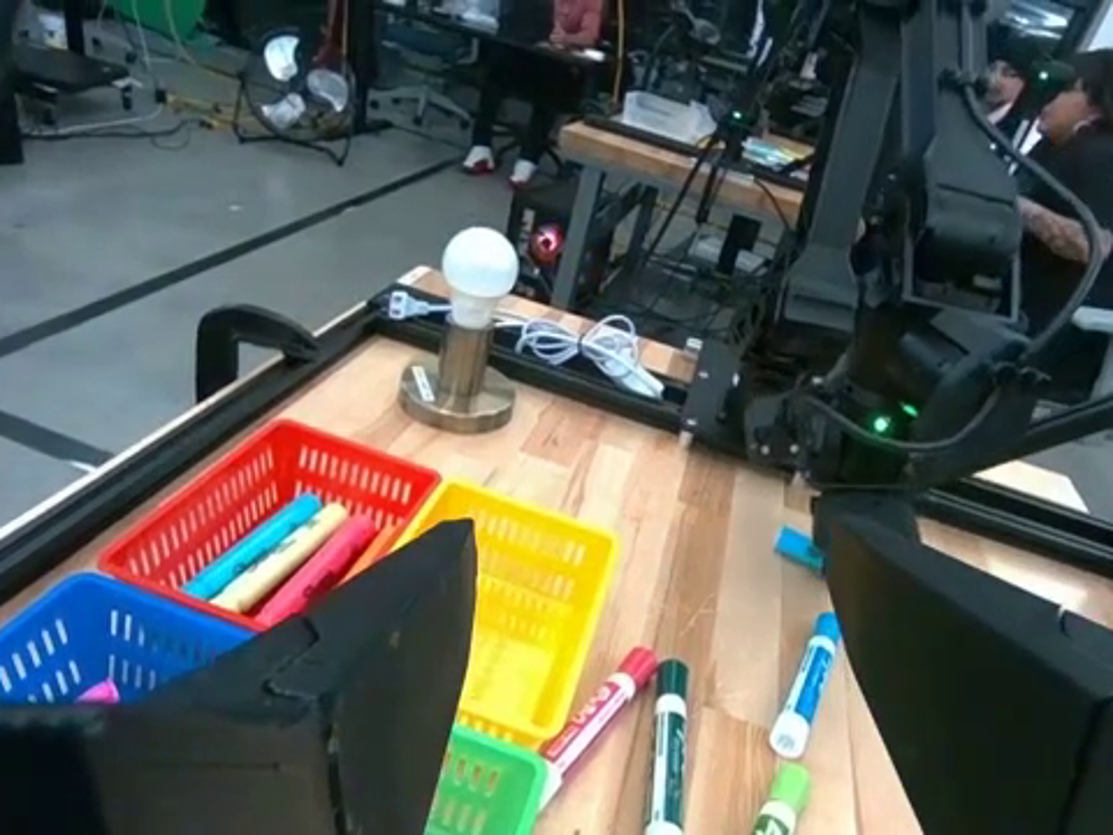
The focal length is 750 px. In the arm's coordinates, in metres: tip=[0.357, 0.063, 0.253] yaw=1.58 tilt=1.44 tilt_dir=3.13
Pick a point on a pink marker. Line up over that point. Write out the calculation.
Pink marker: pixel (615, 694)
Spot straight below the gripper: below the picture
Offset right in the picture: about 0.048 m
Offset up in the picture: about 0.203 m
Picture right, in the arm's axes = (cos(yaw), sin(yaw)) = (cos(1.58), sin(1.58)) = (-0.009, 1.000)
Picture up, in the arm's axes = (-sin(yaw), cos(yaw)) = (-1.000, -0.009)
Move = offset right * picture right + offset up * picture up = 0.048 * (-0.009, 1.000) + 0.203 * (-1.000, -0.009) = (-0.203, 0.046) m
Target = tip + move = (0.357, 0.063) + (-0.203, 0.046) = (0.154, 0.109) m
Distance to move = sqrt((-0.203)^2 + 0.046^2) = 0.208 m
Lined up before the move (within 0.02 m)? 0.208 >= 0.02, so no
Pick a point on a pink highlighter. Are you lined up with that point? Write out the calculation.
Pink highlighter: pixel (325, 567)
Spot straight below the gripper: below the picture
Offset right in the picture: about -0.123 m
Offset up in the picture: about 0.253 m
Picture right, in the arm's axes = (cos(yaw), sin(yaw)) = (cos(1.58), sin(1.58)) = (-0.009, 1.000)
Picture up, in the arm's axes = (-sin(yaw), cos(yaw)) = (-1.000, -0.009)
Move = offset right * picture right + offset up * picture up = -0.123 * (-0.009, 1.000) + 0.253 * (-1.000, -0.009) = (-0.252, -0.125) m
Target = tip + move = (0.357, 0.063) + (-0.252, -0.125) = (0.105, -0.062) m
Distance to move = sqrt((-0.252)^2 + (-0.125)^2) = 0.281 m
Lined up (within 0.02 m)? 0.281 >= 0.02, so no
